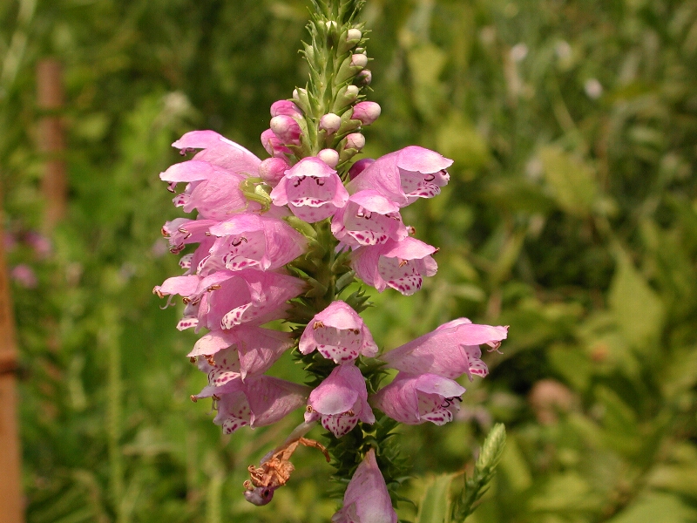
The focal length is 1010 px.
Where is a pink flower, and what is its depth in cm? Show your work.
Pixel: (448, 349)
Edge pixels: (381, 358), (505, 337)
Span in the image = sqrt((505 - 381)**2 + (358 - 337)**2) = 126 px
Physical span ~ 2.7 cm
Depth = focal length * physical span / span in the image = 1010 * 2.7 / 126 = 21.6 cm
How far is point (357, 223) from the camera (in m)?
0.207
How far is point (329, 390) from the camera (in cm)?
20.1
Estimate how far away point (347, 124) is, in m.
0.210
